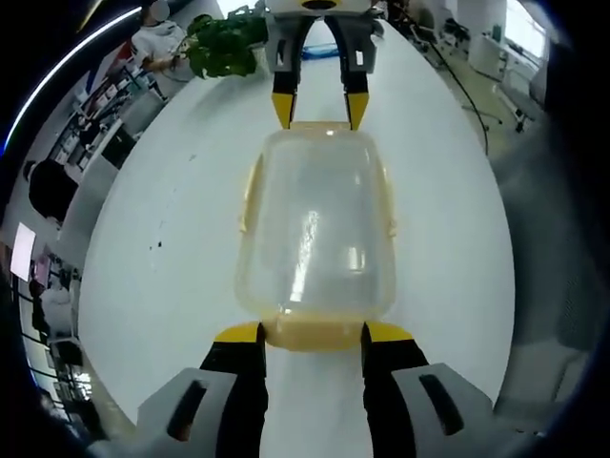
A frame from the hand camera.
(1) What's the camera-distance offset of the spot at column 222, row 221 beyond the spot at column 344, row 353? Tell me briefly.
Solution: About 10.2 cm further away.
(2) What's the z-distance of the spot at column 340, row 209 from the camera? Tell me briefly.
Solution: About 20.7 cm.
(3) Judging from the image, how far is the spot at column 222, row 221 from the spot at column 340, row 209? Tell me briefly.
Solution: Close to 18.7 cm.
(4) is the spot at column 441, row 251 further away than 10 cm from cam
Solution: yes
